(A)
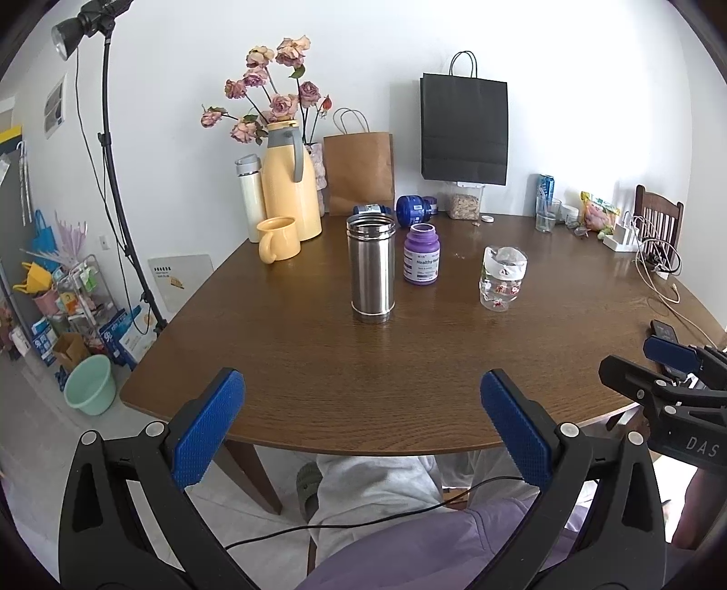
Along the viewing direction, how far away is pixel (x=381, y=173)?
78.1 centimetres
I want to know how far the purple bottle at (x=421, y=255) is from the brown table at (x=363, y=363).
20.6 centimetres
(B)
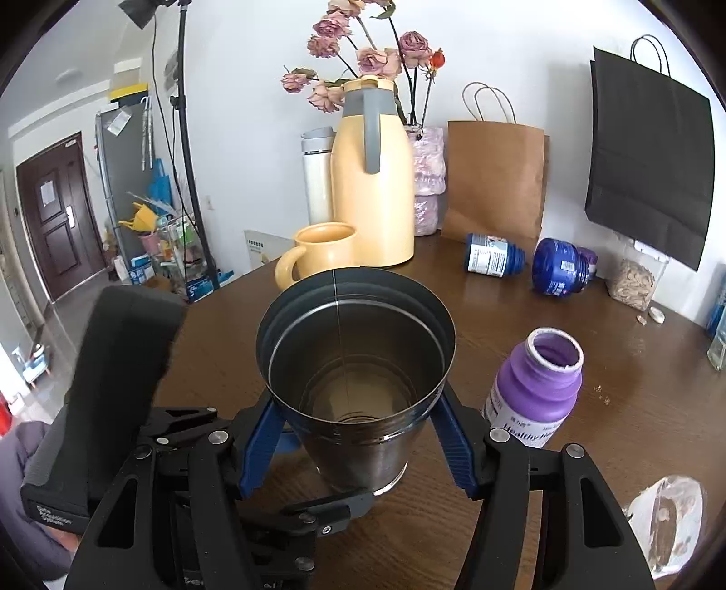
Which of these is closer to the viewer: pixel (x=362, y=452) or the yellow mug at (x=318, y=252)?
Pixel (x=362, y=452)
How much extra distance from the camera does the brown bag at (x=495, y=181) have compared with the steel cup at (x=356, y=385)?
28.6 centimetres
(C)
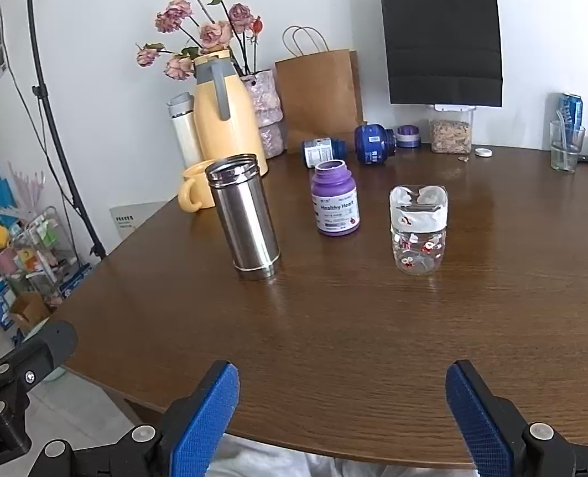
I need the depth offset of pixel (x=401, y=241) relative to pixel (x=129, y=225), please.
-109.1 centimetres
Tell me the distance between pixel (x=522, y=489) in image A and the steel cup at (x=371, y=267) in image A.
38.6 centimetres
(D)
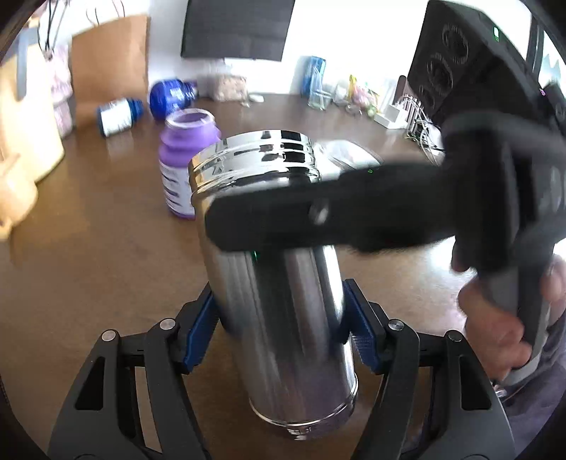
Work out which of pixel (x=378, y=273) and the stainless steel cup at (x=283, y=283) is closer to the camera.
The stainless steel cup at (x=283, y=283)
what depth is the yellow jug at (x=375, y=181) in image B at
37.5 centimetres
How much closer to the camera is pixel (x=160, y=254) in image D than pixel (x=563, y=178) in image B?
19.6 centimetres
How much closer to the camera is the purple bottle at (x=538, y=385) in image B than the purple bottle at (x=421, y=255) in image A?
32.6 centimetres
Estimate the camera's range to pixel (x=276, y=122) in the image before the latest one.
87.5 centimetres
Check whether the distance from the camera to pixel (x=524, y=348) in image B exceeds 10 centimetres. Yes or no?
Yes
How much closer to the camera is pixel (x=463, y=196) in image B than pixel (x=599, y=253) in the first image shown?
12.5 centimetres
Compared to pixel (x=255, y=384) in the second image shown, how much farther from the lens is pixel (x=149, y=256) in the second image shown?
158.4 centimetres
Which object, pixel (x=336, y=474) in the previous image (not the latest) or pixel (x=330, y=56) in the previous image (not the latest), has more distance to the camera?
Pixel (x=330, y=56) in the previous image (not the latest)
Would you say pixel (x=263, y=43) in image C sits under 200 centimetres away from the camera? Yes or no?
Yes
